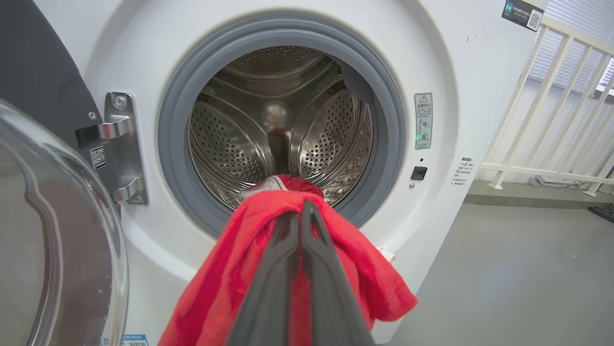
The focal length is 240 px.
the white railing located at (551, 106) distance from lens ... 1158 mm
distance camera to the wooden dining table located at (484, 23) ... wooden dining table not found
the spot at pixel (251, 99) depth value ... 559 mm
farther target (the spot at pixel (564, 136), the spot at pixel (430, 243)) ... the spot at pixel (564, 136)
